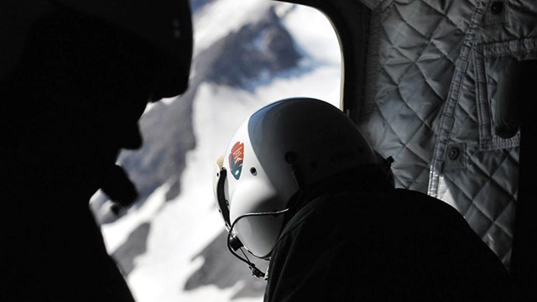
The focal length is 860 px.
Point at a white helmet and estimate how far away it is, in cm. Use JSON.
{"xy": [283, 165], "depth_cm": 131.3}
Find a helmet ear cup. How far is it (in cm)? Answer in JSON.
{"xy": [256, 224], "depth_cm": 134.8}
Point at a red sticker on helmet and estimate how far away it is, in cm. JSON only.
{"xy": [237, 159], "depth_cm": 140.3}
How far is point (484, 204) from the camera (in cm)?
158.0
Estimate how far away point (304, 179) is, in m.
1.283
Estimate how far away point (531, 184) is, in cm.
146.3
